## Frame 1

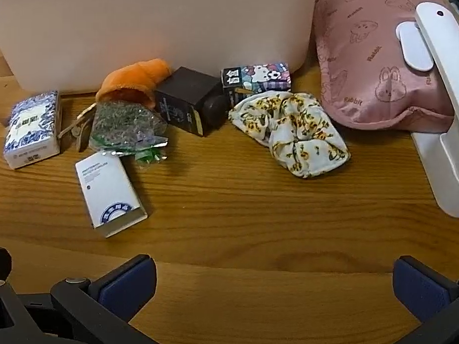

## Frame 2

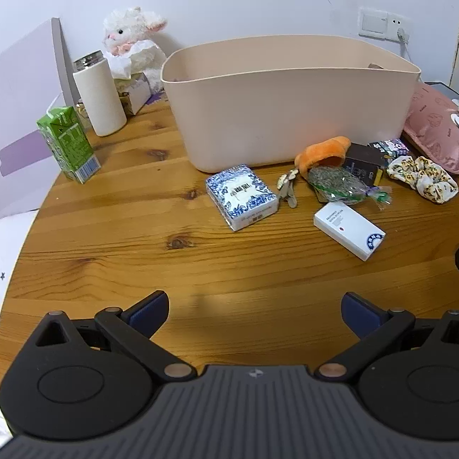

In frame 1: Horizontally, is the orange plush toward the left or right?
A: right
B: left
B
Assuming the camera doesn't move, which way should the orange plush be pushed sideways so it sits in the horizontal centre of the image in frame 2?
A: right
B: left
B
